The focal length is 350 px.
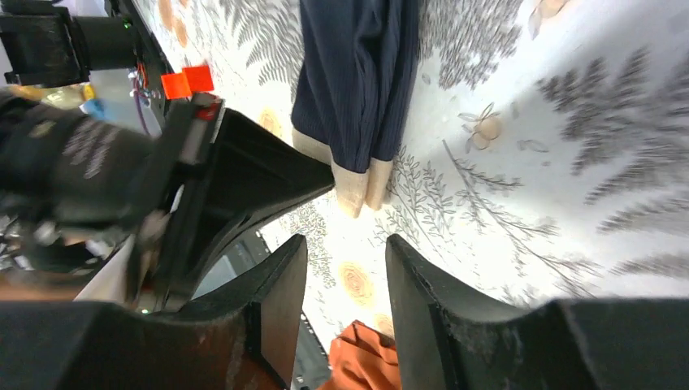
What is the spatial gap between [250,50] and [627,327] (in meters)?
0.30

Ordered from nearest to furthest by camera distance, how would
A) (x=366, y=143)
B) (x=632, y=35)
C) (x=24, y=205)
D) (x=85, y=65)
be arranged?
1. (x=632, y=35)
2. (x=24, y=205)
3. (x=366, y=143)
4. (x=85, y=65)

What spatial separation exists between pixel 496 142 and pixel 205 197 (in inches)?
5.39

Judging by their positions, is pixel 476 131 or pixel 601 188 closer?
pixel 601 188

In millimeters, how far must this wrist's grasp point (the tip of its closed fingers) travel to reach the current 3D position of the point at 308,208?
148

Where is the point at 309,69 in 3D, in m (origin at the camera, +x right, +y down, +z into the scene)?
(-0.022, -0.076, 0.207)

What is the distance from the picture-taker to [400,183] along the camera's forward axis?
211mm

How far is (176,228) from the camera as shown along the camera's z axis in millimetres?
150

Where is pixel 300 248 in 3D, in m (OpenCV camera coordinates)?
(-0.017, 0.018, 0.128)

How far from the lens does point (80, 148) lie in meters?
0.15

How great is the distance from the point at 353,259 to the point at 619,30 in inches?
8.03

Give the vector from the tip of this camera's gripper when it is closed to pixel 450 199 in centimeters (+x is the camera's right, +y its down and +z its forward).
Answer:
(5.6, -1.8, 4.0)

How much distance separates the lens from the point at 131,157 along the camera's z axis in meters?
0.15

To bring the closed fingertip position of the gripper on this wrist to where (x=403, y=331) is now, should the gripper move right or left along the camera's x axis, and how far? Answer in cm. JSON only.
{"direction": "right", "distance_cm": 1.7}

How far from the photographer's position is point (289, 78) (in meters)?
0.26

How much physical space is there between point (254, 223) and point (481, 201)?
0.392 ft

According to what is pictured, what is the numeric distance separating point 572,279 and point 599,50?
0.09 meters

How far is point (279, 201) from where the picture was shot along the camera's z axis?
19.8cm

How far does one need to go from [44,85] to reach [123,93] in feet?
0.80

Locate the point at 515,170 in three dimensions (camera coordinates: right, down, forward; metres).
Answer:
(0.076, -0.013, 0.158)

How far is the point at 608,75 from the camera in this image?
12.4cm

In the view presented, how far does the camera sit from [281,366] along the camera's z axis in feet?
0.31

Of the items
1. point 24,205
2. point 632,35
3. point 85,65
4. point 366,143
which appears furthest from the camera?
point 85,65

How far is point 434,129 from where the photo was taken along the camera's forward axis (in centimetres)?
18.3

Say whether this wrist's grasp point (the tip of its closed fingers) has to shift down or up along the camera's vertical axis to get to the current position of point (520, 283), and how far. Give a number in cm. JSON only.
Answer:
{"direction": "down", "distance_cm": 2.4}

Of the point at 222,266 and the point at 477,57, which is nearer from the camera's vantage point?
the point at 477,57

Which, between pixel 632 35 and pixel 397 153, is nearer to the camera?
pixel 632 35
